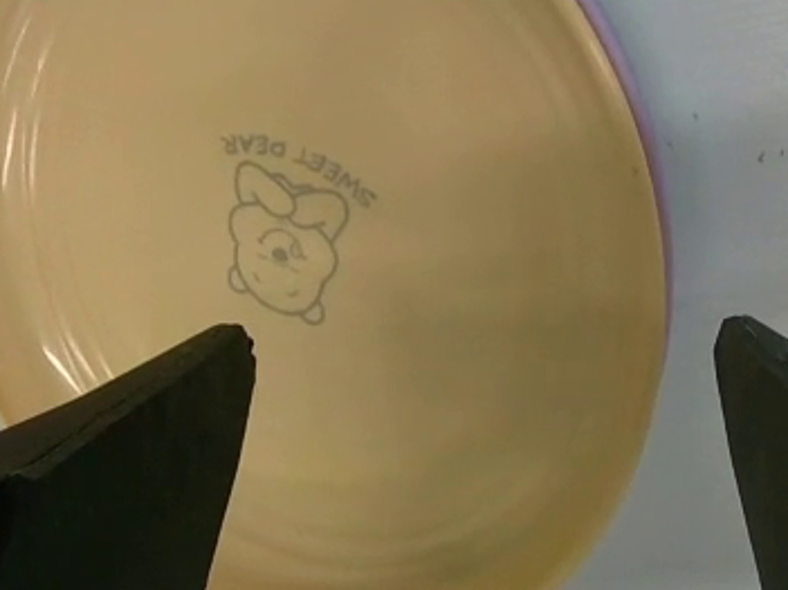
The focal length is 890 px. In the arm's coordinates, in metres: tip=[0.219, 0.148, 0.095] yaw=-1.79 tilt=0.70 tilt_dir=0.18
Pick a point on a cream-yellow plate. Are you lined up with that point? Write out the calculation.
Cream-yellow plate: at (268, 81)
Where the gripper would land if lowered straight down: (558, 264)
Gap right in the image: about -0.071 m
Gap up in the image: about 0.038 m
Image right, in the arm's axes = (cos(yaw), sin(yaw)) = (cos(-1.79), sin(-1.79)) = (-0.217, -0.976)
Image up, in the arm's axes = (-sin(yaw), cos(yaw)) = (0.976, -0.217)
Move = gap right * image right + gap up * image up = -0.071 * (-0.217, -0.976) + 0.038 * (0.976, -0.217) = (0.052, 0.061) m
Target = tip + move = (0.219, 0.148) + (0.052, 0.061) = (0.271, 0.209) m
Length of the move = sqrt(0.052^2 + 0.061^2) = 0.080 m
Lined up (within 0.02 m)? 0.080 >= 0.02, so no
